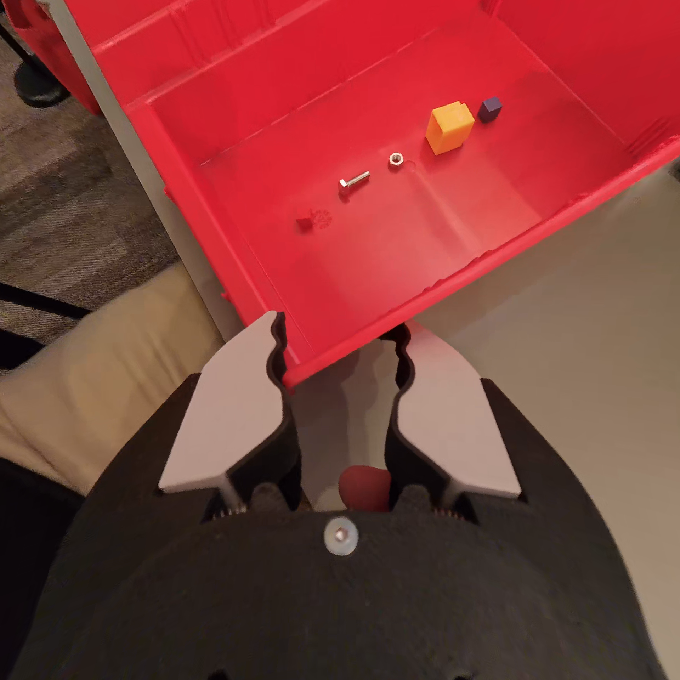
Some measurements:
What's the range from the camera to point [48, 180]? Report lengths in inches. 41.8 inches
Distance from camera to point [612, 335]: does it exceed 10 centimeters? yes
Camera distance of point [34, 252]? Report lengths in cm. 100.8 centimeters
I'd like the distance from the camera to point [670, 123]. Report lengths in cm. 17.2 centimeters
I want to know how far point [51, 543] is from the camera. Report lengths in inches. 6.9 inches
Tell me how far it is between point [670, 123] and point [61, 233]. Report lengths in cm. 148.2 centimeters
